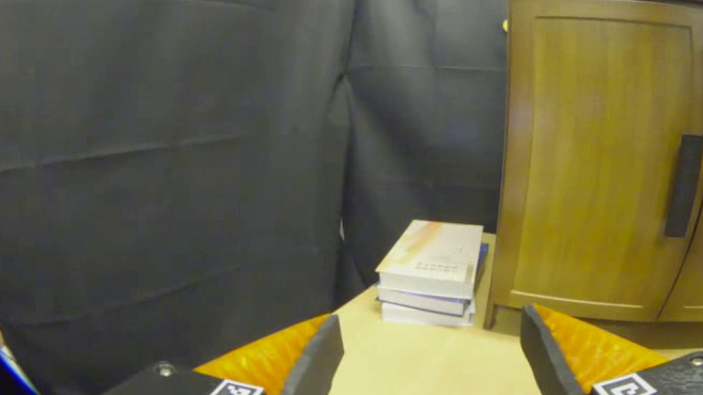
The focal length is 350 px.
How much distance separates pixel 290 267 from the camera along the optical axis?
3.312 ft

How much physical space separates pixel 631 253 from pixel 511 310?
31.8 cm

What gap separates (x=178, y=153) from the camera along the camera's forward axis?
73.9 centimetres

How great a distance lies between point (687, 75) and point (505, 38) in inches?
28.54

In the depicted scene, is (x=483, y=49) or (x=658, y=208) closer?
(x=658, y=208)

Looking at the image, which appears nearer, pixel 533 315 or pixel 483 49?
pixel 533 315

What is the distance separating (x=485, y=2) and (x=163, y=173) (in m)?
1.091

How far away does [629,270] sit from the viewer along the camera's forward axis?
15.11 inches

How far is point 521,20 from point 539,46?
1.95 inches

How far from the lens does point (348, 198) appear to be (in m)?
1.171

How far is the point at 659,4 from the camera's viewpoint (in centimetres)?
23.1

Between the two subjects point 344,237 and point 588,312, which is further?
point 344,237

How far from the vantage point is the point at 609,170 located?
36.2cm

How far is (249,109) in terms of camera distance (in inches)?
32.96

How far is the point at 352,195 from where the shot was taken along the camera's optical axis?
1162mm

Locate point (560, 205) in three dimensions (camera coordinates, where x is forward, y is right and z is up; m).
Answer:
(0.423, 0.296, -0.023)

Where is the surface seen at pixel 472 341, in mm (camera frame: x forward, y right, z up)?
(570, 209, -321)

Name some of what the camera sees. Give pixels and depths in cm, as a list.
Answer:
- wooden shoe cabinet [611,164]: 35.8 cm
